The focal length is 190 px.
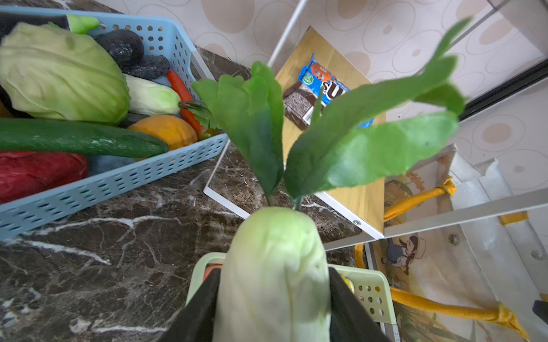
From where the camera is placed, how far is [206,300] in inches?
2.89

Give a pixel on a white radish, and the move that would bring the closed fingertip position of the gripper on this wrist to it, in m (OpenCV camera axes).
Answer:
(275, 260), offset (0.002, -0.020, -0.023)

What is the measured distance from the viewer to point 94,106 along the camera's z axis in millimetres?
196

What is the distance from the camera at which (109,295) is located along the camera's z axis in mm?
216

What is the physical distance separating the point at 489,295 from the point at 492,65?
586 mm

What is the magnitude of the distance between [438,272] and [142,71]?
52.1cm

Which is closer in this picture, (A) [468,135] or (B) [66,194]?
(B) [66,194]

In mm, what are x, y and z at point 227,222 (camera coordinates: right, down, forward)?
(-71, 77, 308)

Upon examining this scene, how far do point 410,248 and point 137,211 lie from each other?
1.391 feet

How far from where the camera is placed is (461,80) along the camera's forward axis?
1.784ft

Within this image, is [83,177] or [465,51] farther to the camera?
[465,51]

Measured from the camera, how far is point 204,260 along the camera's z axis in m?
0.199

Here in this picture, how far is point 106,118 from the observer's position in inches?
8.28

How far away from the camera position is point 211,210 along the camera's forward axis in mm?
303

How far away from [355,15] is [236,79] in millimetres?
454

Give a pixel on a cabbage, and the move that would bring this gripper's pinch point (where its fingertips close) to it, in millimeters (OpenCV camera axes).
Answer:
(59, 73), offset (-190, -133, 78)

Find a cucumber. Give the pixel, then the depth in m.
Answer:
(83, 139), 0.182 m

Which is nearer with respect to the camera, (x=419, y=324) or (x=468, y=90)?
(x=419, y=324)

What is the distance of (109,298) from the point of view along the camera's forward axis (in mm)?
215

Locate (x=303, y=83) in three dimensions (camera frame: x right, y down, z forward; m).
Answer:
(0.041, -0.107, 0.248)
